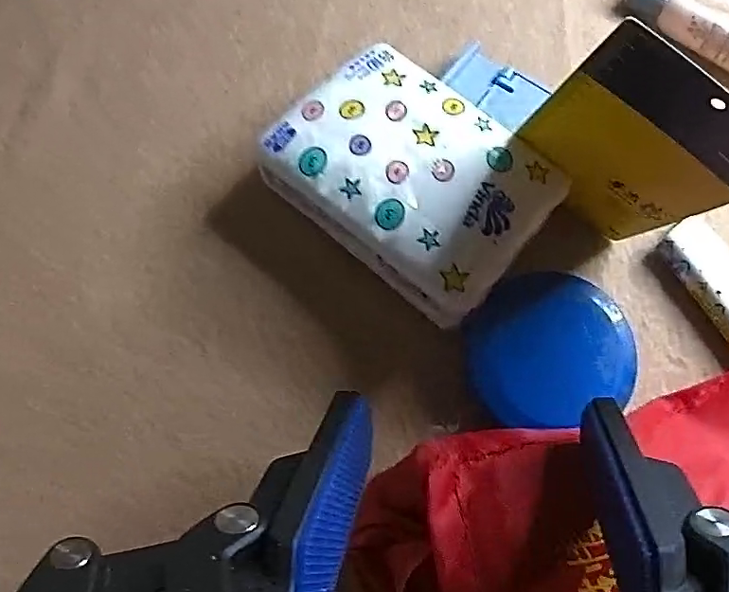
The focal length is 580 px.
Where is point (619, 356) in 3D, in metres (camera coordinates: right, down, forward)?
(0.071, 0.018, 0.152)

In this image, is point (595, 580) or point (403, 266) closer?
point (595, 580)

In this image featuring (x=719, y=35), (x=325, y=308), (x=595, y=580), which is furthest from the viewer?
(x=719, y=35)

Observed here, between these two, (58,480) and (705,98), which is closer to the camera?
(705,98)

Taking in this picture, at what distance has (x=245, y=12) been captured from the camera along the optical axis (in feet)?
0.662

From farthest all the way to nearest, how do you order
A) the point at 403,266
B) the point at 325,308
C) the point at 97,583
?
the point at 325,308 → the point at 403,266 → the point at 97,583

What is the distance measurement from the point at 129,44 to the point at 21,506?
6.40 inches

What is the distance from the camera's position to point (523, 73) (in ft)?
0.634

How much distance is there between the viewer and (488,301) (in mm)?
156

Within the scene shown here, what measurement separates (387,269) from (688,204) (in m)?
0.080

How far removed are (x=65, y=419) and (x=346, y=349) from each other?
0.284 ft

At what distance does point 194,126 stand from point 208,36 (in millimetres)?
41

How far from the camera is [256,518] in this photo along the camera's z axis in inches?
3.27

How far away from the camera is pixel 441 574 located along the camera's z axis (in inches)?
4.21

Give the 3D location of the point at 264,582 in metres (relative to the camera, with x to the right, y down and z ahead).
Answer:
(-0.016, 0.040, 0.075)

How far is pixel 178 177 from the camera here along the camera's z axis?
0.583 feet

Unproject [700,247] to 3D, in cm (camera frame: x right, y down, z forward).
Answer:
(10.9, -1.5, 16.7)

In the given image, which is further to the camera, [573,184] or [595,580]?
[573,184]

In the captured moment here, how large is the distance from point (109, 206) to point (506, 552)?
0.151 meters

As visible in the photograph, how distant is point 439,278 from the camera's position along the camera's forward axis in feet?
0.469

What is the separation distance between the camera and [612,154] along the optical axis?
5.20 inches

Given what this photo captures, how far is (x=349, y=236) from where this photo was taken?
154 millimetres

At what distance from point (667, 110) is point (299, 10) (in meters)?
0.151
